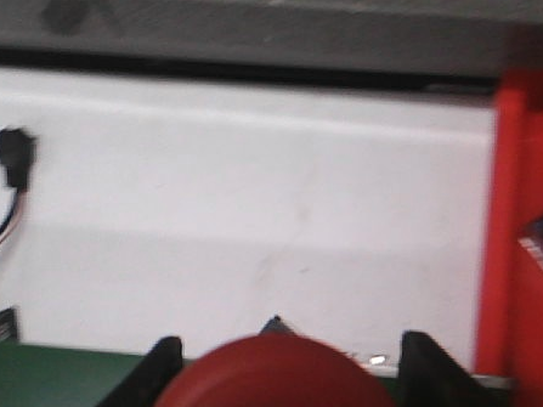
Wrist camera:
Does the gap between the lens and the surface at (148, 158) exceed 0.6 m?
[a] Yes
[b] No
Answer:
b
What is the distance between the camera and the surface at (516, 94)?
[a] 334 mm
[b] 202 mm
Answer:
a
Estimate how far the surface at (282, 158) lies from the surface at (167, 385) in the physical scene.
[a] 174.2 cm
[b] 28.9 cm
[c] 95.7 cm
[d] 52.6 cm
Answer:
b
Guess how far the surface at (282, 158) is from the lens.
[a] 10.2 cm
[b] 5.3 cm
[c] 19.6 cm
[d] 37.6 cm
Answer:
d
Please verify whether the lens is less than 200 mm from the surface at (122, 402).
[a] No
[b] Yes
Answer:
b
